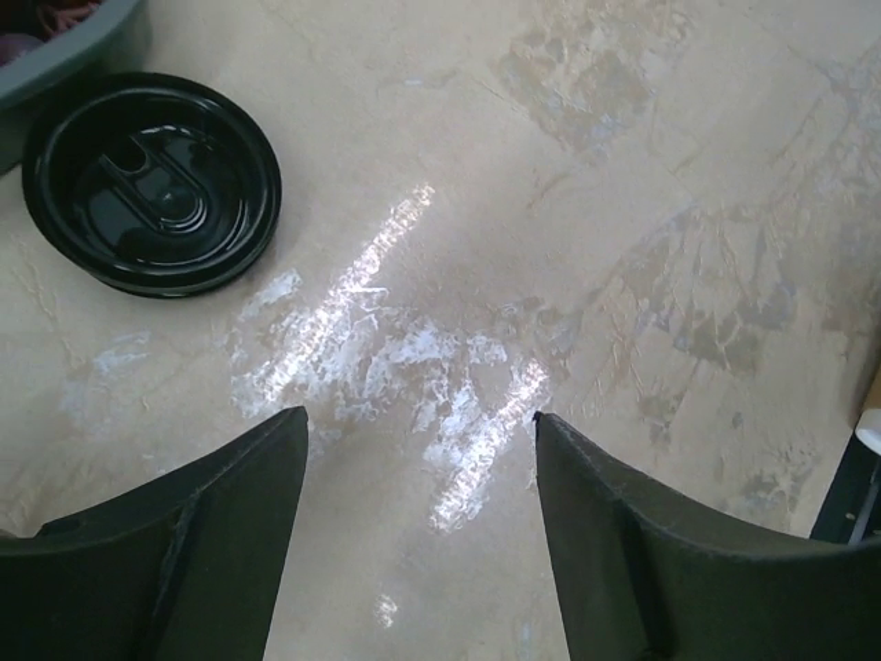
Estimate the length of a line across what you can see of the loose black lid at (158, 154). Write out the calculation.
Actual size ≈ 8.9 cm
Edge pixels: (129, 291), (175, 77)
Apparent size = √((175 - 129)² + (291 - 77)²) = 219 px
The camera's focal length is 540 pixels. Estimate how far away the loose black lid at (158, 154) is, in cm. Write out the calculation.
Depth = focal length · actual size / apparent size = 540 · 8.9 / 219 = 21.9 cm
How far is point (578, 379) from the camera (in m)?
0.278
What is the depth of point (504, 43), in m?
0.297
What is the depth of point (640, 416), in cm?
28.4
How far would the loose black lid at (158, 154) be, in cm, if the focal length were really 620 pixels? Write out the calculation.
Depth = focal length · actual size / apparent size = 620 · 8.9 / 219 = 25.2 cm
